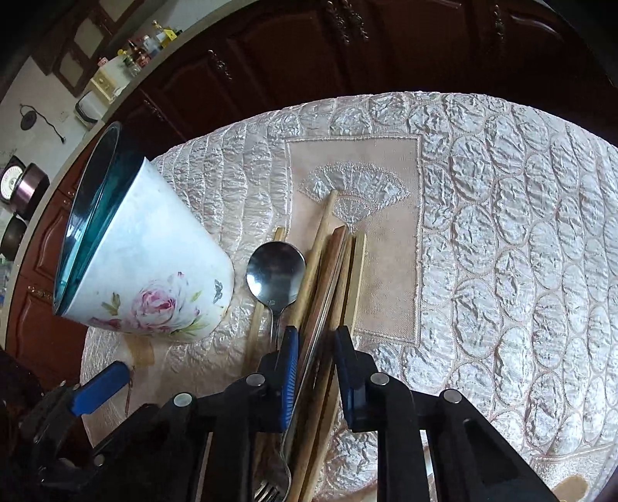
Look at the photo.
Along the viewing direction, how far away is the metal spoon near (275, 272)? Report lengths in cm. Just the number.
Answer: 14.8
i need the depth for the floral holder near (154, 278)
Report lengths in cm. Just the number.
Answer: 10.8
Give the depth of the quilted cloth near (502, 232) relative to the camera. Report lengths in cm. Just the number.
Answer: 11.1
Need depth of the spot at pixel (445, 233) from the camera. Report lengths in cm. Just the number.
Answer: 12.8
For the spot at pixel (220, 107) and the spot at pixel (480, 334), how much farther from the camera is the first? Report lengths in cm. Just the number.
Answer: 57.6
